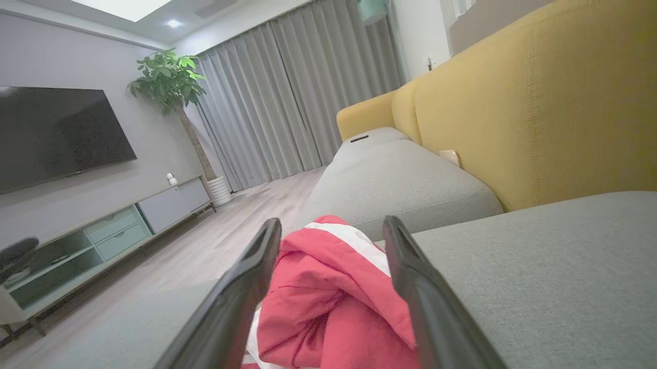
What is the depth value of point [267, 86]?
3596 millimeters
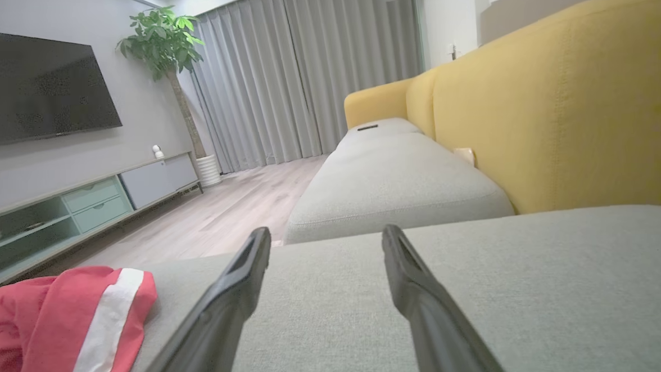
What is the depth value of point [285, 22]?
3547 millimeters
